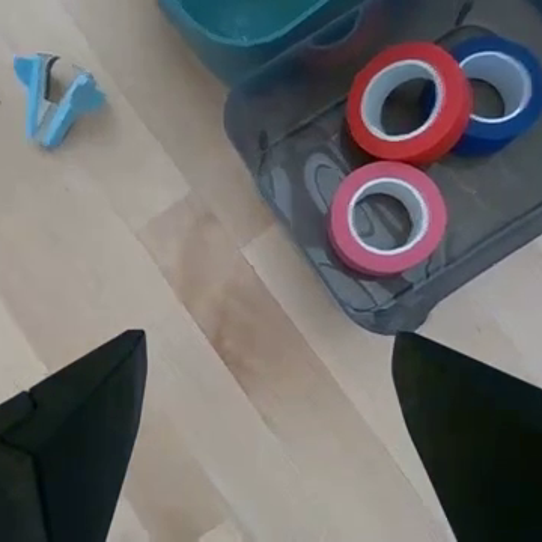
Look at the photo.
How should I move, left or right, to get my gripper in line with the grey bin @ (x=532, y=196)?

Right, no doubt.

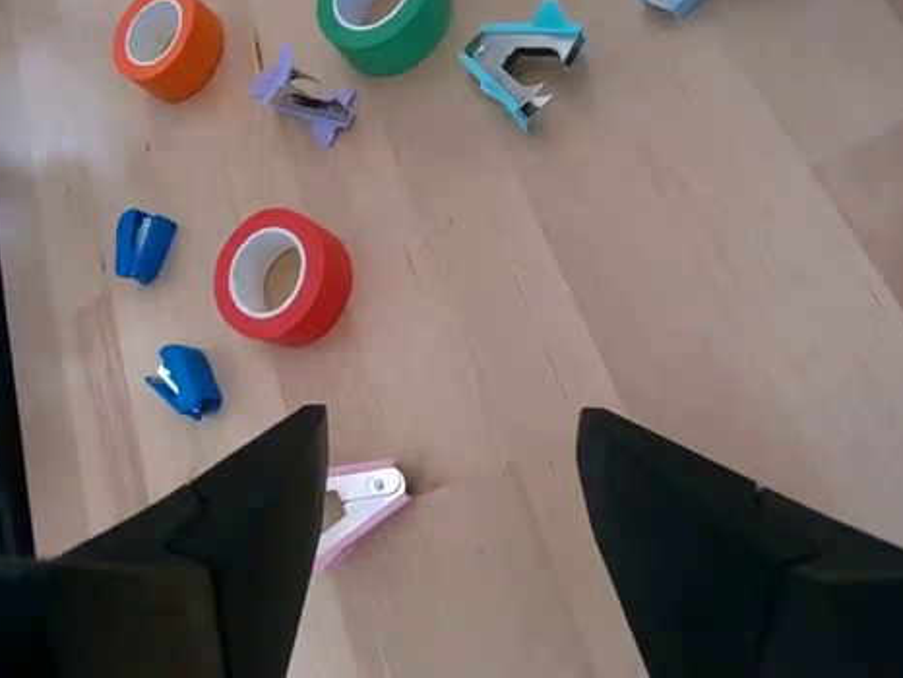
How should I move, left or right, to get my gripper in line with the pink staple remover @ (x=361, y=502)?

Left, no doubt.

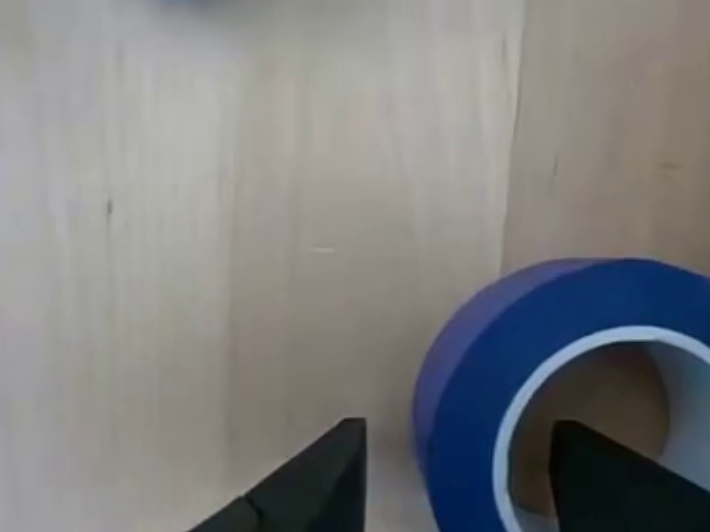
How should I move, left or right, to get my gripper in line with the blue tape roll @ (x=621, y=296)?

Right, no doubt.

